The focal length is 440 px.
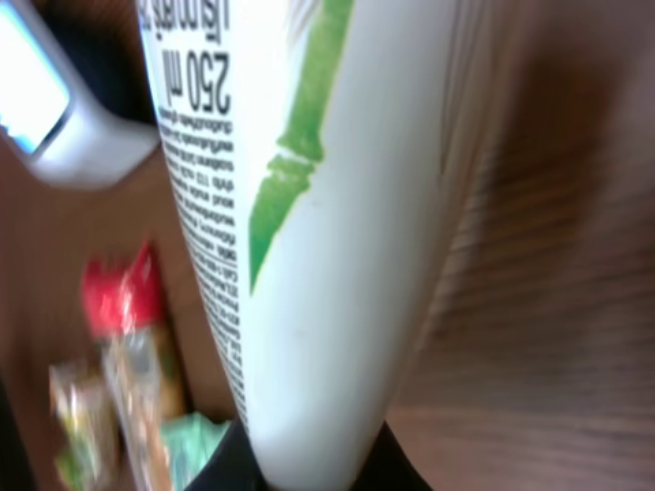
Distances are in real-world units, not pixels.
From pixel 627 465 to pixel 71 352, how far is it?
1.681ft

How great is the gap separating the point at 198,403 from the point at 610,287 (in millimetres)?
317

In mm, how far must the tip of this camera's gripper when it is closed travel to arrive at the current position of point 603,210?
166

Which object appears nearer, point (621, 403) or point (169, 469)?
point (621, 403)

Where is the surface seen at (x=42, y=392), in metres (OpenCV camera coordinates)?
(-0.369, 0.191, 0.555)

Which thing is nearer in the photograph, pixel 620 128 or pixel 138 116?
pixel 620 128

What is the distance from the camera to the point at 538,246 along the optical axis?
211 mm

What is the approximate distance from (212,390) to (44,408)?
35.5 cm

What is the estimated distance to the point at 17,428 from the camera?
630 millimetres

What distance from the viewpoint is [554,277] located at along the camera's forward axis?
0.687 feet

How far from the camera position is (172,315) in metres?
0.37

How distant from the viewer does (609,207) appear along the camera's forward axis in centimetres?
19.3

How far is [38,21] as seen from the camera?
0.28 m

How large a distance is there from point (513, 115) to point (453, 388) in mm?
146

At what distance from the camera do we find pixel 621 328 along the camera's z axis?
0.20 metres

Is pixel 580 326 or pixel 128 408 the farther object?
pixel 128 408

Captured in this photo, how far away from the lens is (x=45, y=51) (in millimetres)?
275

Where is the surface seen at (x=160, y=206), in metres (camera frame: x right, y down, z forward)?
(-0.136, -0.032, 0.354)

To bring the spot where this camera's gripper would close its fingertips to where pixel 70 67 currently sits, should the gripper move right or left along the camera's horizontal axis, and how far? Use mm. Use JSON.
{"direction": "left", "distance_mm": 166}

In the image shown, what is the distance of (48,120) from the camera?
298 mm

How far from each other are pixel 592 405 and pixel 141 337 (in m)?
0.31

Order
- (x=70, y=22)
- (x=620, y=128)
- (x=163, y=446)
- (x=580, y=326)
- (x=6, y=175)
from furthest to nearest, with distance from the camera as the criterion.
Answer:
(x=6, y=175), (x=163, y=446), (x=70, y=22), (x=580, y=326), (x=620, y=128)

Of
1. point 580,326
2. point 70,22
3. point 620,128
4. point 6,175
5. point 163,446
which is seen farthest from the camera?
point 6,175

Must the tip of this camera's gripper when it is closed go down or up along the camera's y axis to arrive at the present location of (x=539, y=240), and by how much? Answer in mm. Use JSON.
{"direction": "up", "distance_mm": 37}

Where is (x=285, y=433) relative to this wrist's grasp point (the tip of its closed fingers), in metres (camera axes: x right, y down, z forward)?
(-0.001, -0.010, -0.037)

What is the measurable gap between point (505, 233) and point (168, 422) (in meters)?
0.30

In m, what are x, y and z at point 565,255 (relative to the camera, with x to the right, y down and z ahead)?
(0.108, 0.005, 0.205)
